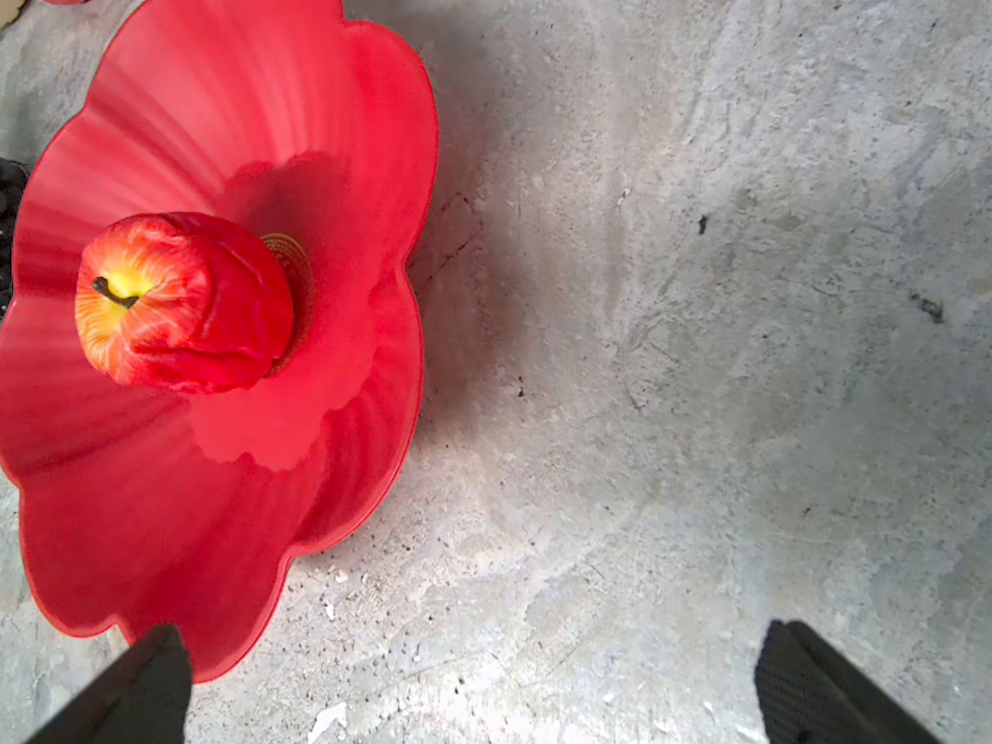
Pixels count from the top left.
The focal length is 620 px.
Looking through the wrist camera, on which side of the gripper would you find the apple: left or right? -> left
From the camera's view, to sweep the apple away from the gripper, do you sweep to the left? -> yes
To slide the bowl at (x=232, y=75) away from the centre of the photo, which side of it should you push on, right or left? -> right
